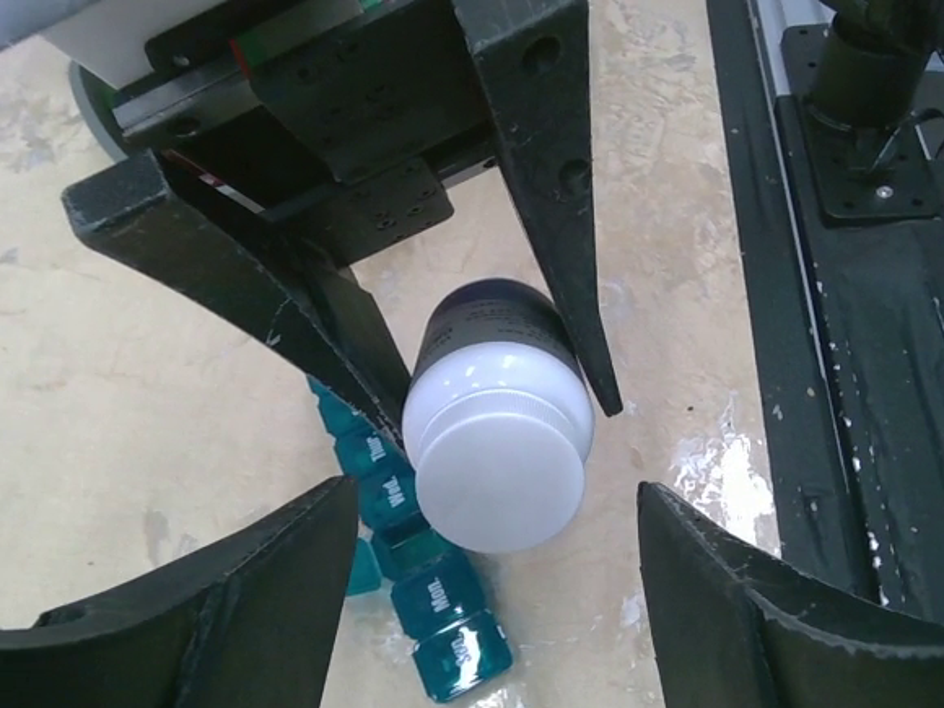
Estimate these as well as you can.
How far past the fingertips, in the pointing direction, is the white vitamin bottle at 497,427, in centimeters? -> Close to 0.7 centimeters.
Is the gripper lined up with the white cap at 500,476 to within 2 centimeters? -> Yes
